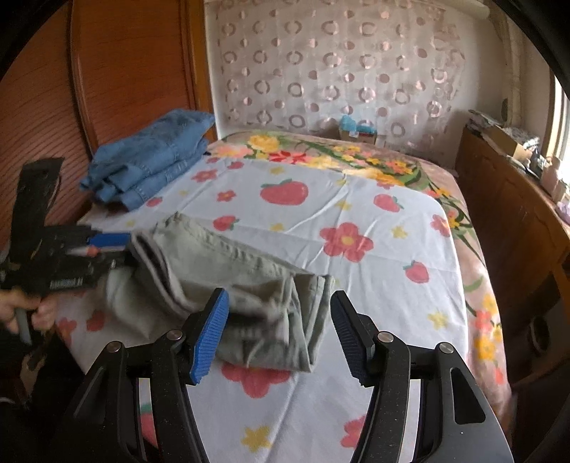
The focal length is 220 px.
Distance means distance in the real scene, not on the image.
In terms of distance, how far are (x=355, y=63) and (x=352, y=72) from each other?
9.4cm

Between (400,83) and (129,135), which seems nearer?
(129,135)

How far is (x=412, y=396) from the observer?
0.124 m

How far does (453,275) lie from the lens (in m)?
0.212

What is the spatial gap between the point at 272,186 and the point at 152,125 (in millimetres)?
338

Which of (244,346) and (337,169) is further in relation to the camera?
(337,169)

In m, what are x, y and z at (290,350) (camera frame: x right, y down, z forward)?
(0.009, 0.090, 0.156)

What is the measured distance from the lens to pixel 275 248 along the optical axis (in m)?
0.263

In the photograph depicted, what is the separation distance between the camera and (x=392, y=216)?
30.0 cm

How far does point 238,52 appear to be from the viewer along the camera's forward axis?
1.522 meters

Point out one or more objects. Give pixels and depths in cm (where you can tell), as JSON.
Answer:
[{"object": "wooden headboard", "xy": [125, 71]}, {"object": "floral blanket", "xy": [356, 157], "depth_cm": 111.6}]

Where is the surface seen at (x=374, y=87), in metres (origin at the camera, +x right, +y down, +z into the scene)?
(0.815, -1.276, 1.427)

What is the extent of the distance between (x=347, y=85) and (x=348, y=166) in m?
1.094

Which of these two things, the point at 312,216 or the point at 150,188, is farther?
the point at 150,188

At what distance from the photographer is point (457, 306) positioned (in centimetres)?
18.0

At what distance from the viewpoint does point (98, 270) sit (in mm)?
141

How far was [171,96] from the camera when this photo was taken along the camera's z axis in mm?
915

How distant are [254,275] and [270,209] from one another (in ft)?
0.412
